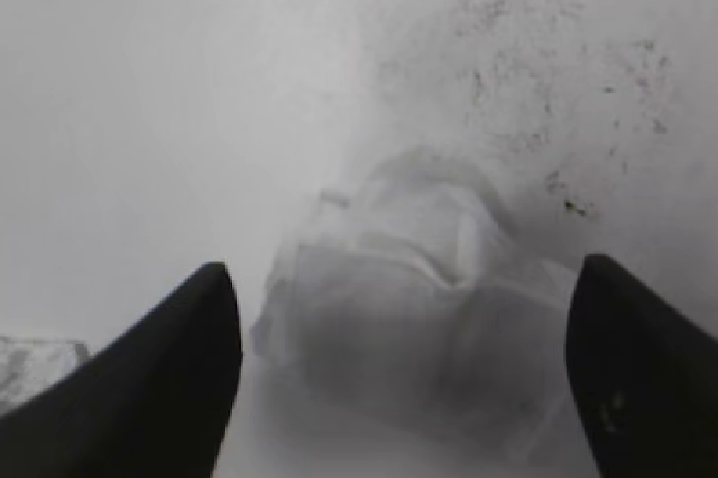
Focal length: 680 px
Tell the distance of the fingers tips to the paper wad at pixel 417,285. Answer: ~1.2 cm
